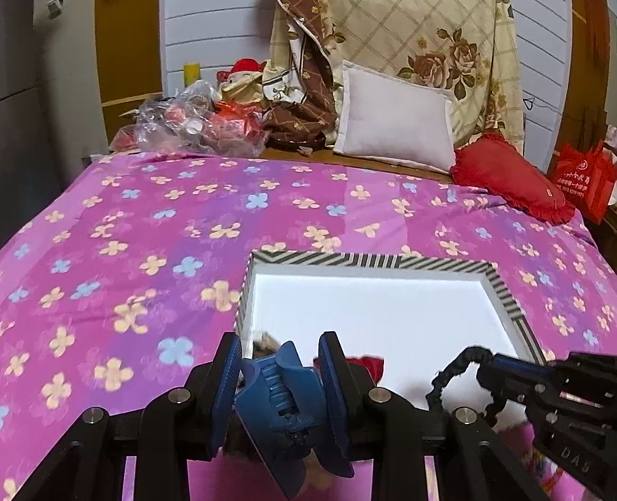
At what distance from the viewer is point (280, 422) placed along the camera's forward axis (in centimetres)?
10.5

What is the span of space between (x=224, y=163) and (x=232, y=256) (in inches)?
14.03

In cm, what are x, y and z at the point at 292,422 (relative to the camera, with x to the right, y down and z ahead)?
(-0.5, 7.0, 10.5)

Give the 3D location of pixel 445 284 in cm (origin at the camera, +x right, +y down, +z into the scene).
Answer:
(18.7, 4.4, 36.3)

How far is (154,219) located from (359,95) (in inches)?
29.94

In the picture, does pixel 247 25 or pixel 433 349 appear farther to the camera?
pixel 247 25

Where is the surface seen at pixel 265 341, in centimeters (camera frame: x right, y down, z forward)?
(-3.5, 7.5, 23.0)

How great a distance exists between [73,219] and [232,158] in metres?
0.404

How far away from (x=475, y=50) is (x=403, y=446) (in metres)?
1.163

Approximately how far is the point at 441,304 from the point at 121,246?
1.486ft

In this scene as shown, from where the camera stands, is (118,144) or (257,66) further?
(257,66)

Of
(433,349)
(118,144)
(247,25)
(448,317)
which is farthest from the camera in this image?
(247,25)

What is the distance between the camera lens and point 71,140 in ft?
3.475

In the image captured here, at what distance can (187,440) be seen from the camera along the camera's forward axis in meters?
0.057

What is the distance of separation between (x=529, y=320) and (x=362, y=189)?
1.279 feet

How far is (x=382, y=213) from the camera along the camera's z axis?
49.6 cm

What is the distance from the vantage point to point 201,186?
543 mm

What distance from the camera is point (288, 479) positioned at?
0.337 feet

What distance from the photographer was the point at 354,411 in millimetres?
72

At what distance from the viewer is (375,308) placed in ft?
1.056

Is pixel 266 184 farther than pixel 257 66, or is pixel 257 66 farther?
pixel 257 66

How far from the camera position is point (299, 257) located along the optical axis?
33.8 centimetres

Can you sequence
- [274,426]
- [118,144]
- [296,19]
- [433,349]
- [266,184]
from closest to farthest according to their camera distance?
[274,426] < [433,349] < [266,184] < [296,19] < [118,144]
